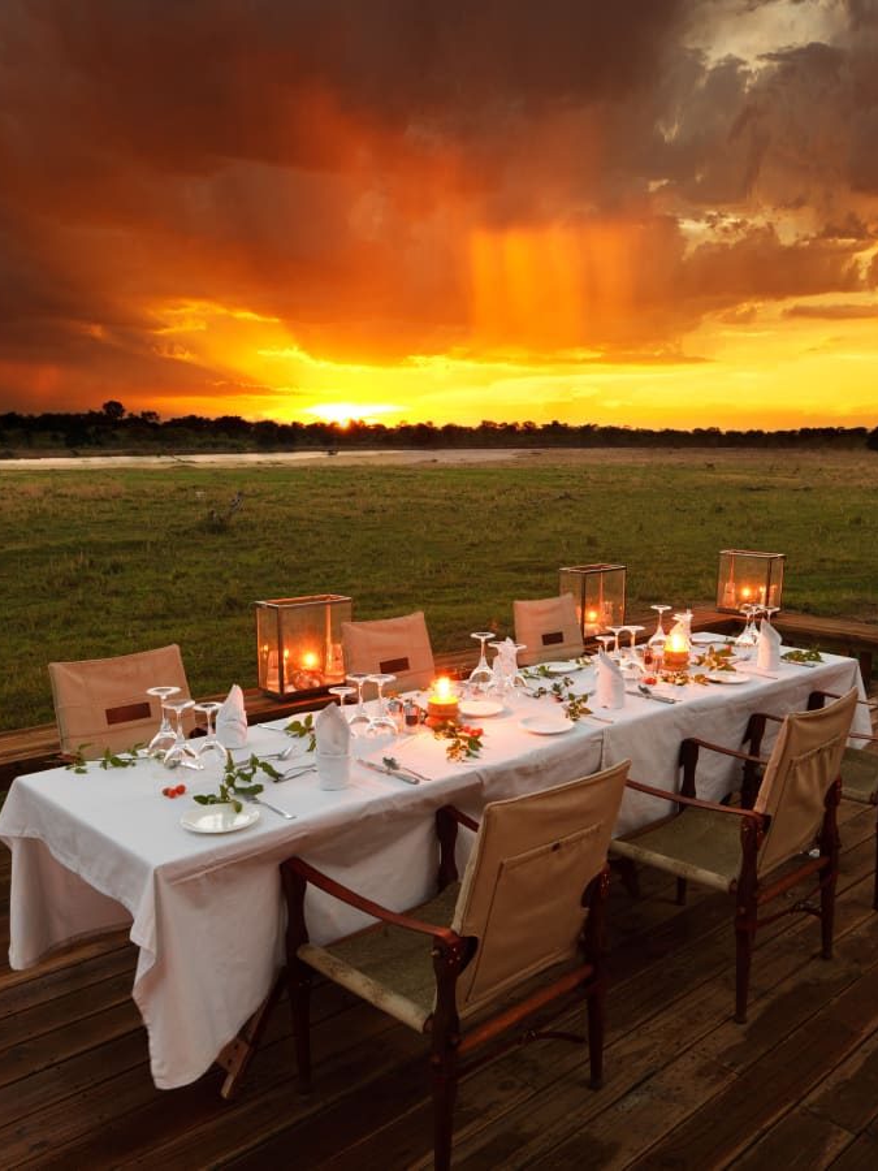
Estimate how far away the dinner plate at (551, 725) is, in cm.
363.1
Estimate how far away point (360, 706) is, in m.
3.49
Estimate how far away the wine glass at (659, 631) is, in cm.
484.6
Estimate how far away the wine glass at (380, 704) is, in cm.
349.6
